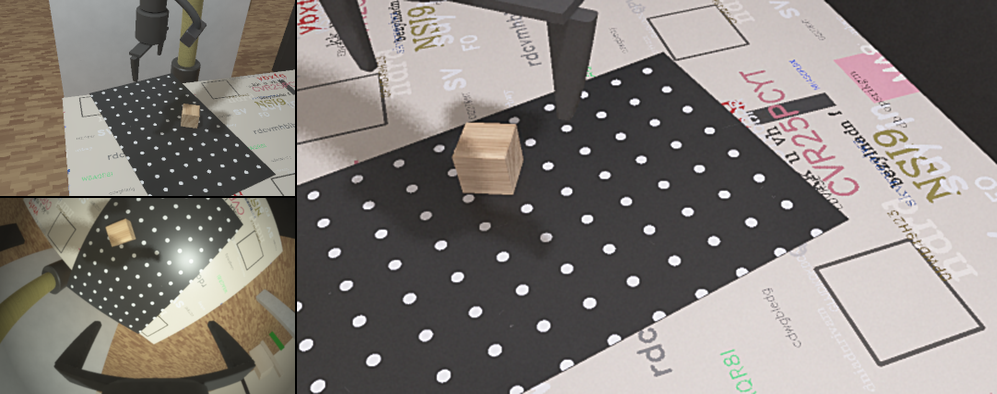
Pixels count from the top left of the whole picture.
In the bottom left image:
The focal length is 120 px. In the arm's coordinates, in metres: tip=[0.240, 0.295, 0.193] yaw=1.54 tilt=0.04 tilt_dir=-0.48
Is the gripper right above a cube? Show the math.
Cube: at (120, 232)
Going straight down, the gripper lands at: (155, 272)
Gap right in the image ≈ -0.060 m
Gap up in the image ≈ 0.088 m
Image right, in the arm's axes = (cos(yaw), sin(yaw)) = (cos(1.54), sin(1.54)) = (0.031, 1.000)
Image up, in the arm's axes = (-sin(yaw), cos(yaw)) = (-1.000, 0.031)
Move = gap right · image right + gap up · image up = -0.060 · (0.031, 1.000) + 0.088 · (-1.000, 0.031) = (-0.090, -0.057) m
Goal = tip + move = (0.240, 0.295) + (-0.090, -0.057) = (0.150, 0.238) m
Length of the move = √((-0.090)² + (-0.057)²) = 0.107 m
Lined up (within 0.02 m)? 0.107 ≥ 0.02, so no
